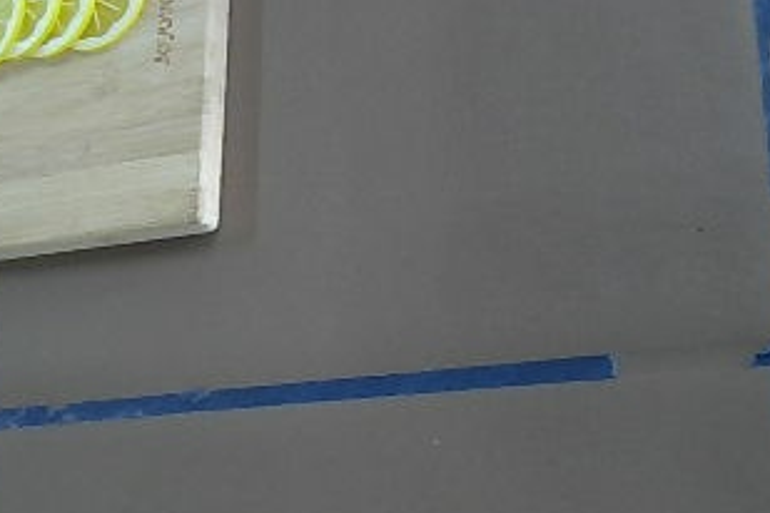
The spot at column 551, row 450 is zero centimetres above the table.
